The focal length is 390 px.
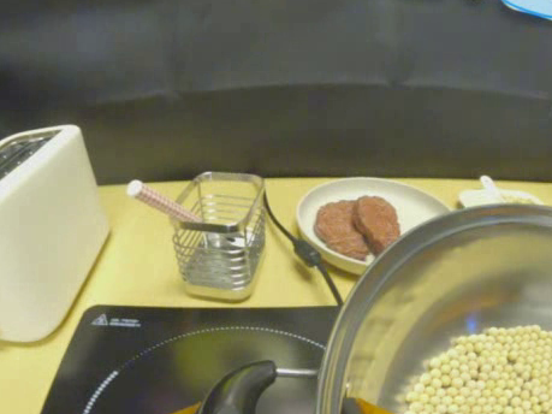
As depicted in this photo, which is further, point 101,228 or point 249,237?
point 101,228

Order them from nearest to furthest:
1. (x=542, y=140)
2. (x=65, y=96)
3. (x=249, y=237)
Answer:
(x=249, y=237) < (x=65, y=96) < (x=542, y=140)

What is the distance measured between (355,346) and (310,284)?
0.267 m

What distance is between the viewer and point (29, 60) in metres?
0.478

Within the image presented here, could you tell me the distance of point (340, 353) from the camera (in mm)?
134

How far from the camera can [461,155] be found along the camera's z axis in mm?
602

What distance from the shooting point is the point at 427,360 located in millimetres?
199

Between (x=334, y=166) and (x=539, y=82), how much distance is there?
41.1 centimetres

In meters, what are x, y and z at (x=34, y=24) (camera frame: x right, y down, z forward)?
(-0.366, -0.331, 0.447)

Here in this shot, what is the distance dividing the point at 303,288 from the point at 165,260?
0.563ft

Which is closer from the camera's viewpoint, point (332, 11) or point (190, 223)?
point (190, 223)

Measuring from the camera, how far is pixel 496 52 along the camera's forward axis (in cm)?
50.1

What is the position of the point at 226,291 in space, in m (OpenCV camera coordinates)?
(-0.051, 0.098, 0.382)

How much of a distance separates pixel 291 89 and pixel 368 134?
146 mm

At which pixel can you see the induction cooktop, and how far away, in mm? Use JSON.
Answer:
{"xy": [125, 367], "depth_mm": 256}

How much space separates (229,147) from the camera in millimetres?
596

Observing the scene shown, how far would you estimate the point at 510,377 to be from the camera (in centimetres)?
18.2

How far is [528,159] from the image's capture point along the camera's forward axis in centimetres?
60.0
